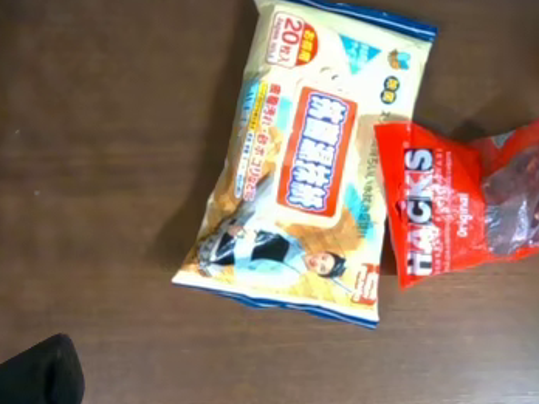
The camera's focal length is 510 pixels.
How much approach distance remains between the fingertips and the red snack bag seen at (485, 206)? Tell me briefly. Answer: Still 23.1 cm.
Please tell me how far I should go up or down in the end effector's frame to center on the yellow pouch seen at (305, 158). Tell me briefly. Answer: Go 6.0 cm down.
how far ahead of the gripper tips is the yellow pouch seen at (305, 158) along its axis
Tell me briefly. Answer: I'd say 23.8 cm.
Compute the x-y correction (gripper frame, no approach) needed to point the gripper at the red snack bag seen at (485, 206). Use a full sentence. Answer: Move the gripper 10.6 cm to the right and 9.2 cm down.
